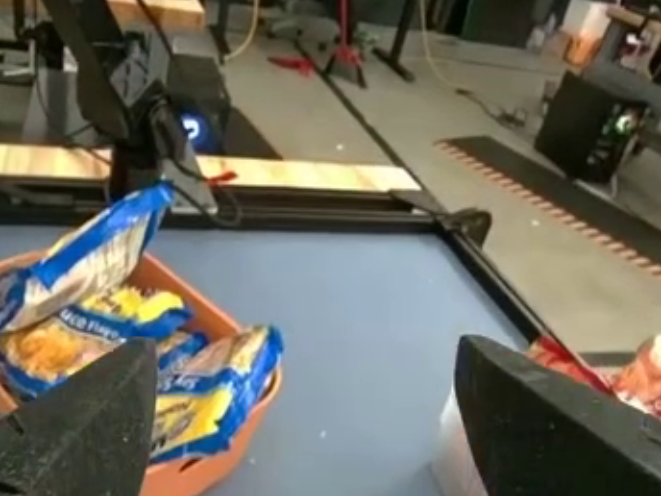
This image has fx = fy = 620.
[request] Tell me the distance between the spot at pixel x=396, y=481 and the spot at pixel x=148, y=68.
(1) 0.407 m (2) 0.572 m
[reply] 1
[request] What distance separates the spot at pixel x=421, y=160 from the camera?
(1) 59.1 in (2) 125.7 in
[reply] 2
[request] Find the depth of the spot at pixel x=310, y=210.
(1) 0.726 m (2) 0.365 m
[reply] 1
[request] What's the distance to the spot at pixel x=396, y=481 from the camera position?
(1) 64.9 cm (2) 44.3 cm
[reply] 2
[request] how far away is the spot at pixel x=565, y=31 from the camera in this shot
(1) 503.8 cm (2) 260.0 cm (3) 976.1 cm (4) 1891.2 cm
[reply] 1
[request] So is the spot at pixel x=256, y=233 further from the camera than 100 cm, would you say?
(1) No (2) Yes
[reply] 1
